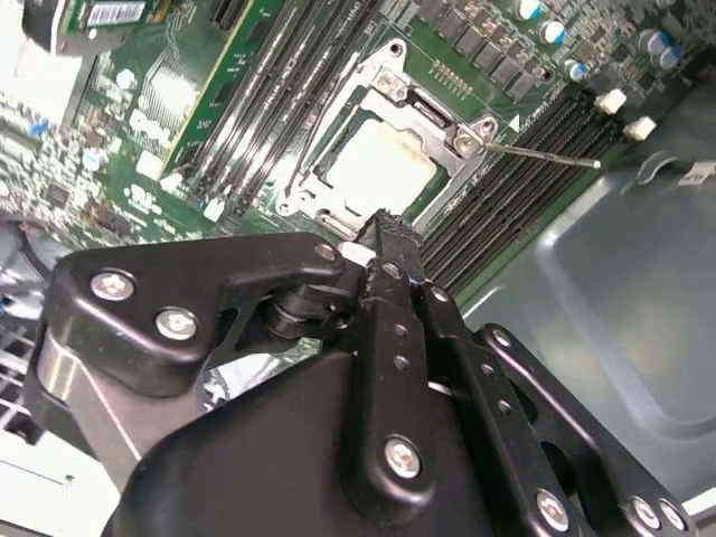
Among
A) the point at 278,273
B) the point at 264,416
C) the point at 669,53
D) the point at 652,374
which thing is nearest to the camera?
the point at 264,416

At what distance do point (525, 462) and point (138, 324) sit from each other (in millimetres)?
64

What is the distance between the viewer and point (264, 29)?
0.601 feet

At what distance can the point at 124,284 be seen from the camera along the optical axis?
0.233ft

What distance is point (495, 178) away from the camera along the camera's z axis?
222 millimetres

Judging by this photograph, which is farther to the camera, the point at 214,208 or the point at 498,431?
the point at 214,208

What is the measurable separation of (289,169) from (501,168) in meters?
0.105

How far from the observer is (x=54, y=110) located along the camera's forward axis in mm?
203

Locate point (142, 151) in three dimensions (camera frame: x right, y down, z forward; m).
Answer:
(-0.107, -0.058, 0.221)

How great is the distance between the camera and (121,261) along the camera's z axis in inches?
2.97

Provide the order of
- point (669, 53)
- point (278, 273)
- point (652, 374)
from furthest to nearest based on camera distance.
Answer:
point (669, 53), point (652, 374), point (278, 273)

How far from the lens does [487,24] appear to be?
0.612ft

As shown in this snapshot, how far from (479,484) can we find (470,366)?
2.5 centimetres

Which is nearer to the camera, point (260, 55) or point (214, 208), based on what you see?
point (260, 55)

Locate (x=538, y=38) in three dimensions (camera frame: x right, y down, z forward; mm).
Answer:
(79, -98, 189)

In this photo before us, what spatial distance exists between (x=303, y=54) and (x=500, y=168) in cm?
10.8

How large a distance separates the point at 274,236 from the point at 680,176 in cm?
17.8

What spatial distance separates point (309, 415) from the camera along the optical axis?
0.230ft

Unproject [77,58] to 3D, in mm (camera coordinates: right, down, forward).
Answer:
(-119, -89, 188)

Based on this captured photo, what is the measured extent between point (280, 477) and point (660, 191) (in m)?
0.203

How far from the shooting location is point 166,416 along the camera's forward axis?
2.60 inches

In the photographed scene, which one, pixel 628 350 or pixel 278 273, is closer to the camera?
pixel 278 273

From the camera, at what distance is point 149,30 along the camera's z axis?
0.192m
